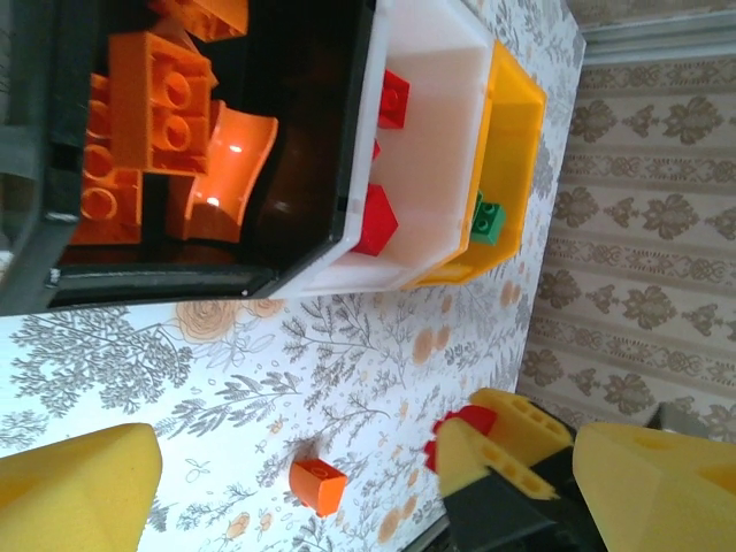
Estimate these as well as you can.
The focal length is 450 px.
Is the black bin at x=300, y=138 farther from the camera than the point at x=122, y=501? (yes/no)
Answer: yes
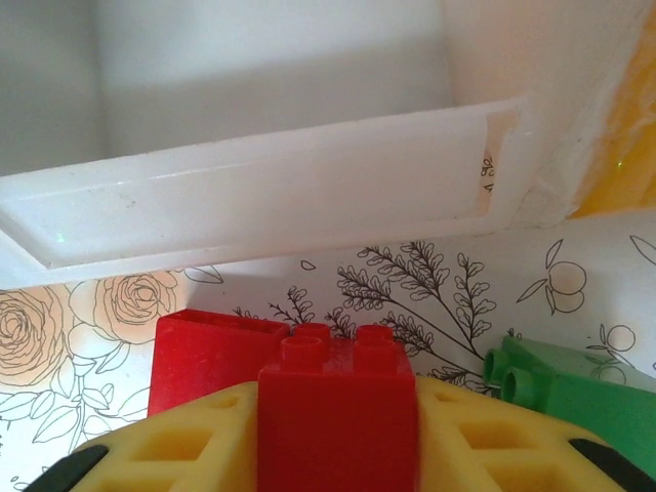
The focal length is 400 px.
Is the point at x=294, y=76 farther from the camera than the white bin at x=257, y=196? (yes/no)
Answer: yes
